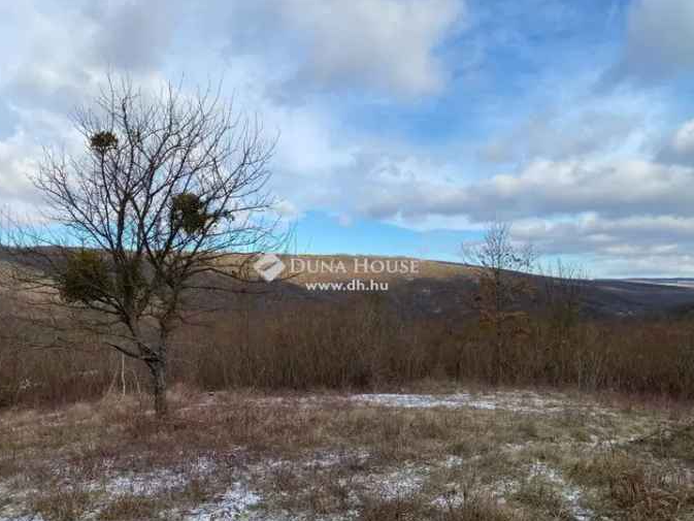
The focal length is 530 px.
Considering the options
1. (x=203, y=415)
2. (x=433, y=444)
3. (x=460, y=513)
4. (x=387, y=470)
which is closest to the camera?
(x=460, y=513)

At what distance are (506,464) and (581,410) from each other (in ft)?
16.6

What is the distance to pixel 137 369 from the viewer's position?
1483 cm

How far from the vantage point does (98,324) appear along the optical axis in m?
7.59

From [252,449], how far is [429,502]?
2909 millimetres

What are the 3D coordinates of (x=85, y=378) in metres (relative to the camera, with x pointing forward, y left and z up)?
(13.67, 6.78, -3.05)

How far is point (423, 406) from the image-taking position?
1048 centimetres

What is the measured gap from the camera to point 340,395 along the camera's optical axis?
515 inches

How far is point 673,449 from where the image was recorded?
6.90 metres

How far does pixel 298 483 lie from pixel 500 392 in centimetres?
957

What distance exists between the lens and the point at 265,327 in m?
15.7

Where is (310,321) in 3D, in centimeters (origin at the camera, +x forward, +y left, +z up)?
(1598, 108, -183)

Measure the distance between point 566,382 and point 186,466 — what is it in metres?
12.8

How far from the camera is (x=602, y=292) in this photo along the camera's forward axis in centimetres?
4478

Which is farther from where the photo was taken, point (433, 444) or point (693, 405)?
point (693, 405)

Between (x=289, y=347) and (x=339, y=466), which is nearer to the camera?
(x=339, y=466)

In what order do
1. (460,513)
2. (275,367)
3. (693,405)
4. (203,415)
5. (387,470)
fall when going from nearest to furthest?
(460,513), (387,470), (203,415), (693,405), (275,367)

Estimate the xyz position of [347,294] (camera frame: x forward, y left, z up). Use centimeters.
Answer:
(1795, 0, -115)

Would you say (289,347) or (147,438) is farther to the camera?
(289,347)

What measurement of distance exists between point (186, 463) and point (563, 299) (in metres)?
14.2

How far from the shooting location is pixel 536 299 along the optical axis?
705 inches

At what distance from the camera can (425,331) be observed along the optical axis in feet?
56.5

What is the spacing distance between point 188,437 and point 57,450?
1.72 meters
